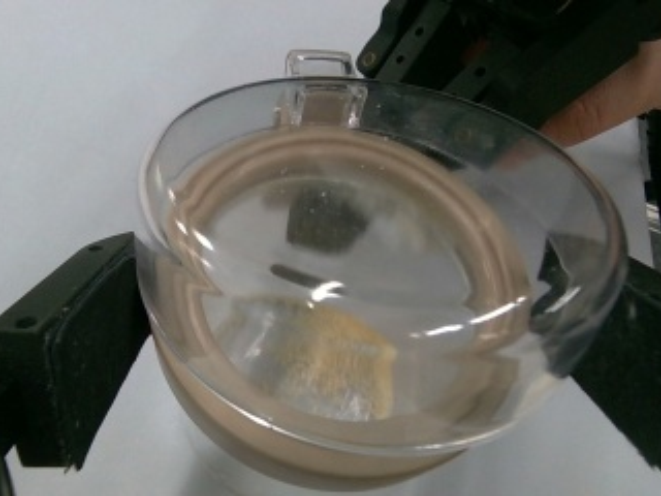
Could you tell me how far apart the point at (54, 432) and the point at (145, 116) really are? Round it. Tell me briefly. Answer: Best guess: 20 cm.
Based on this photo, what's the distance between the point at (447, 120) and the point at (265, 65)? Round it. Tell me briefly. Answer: About 19 cm, straight-line.
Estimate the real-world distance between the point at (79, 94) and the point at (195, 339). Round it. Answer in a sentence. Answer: It comes to 21 cm.
